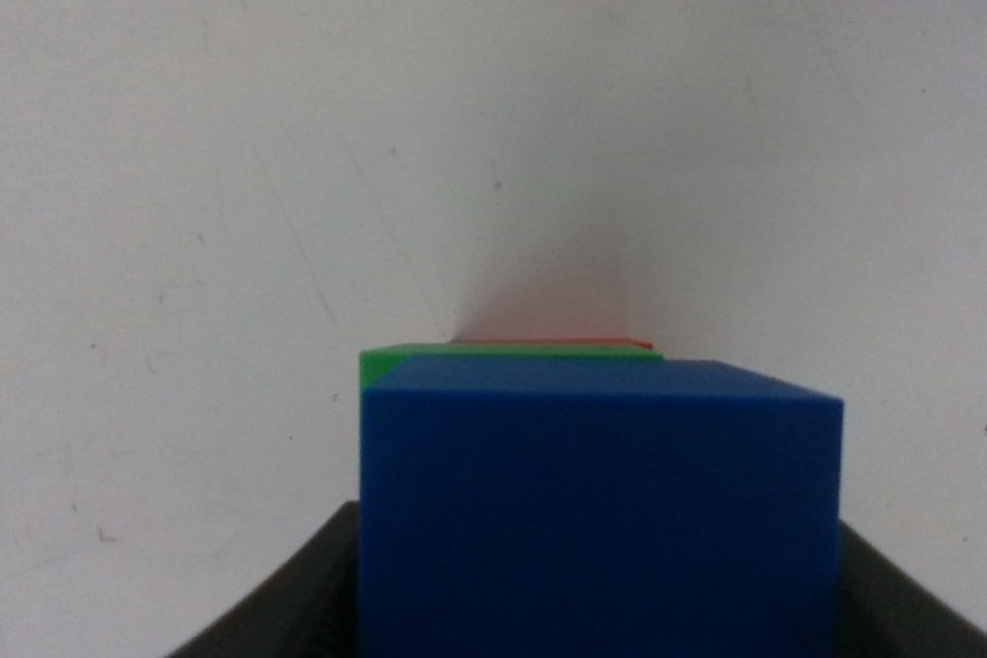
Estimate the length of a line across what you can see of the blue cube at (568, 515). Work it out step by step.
Actual span ~ 5.4 cm
Endpoints: (360, 515), (837, 515)
Apparent span = 837 - 360 = 477 px
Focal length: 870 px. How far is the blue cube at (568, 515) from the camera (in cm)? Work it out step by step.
Depth = focal length * actual span / apparent span = 870 * 5.4 / 477 = 9.8 cm
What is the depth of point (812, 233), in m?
0.238
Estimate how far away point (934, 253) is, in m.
0.239
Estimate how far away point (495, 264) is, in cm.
23.5
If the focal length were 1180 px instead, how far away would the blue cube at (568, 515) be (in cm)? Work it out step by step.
Depth = focal length * actual span / apparent span = 1180 * 5.4 / 477 = 13.4 cm
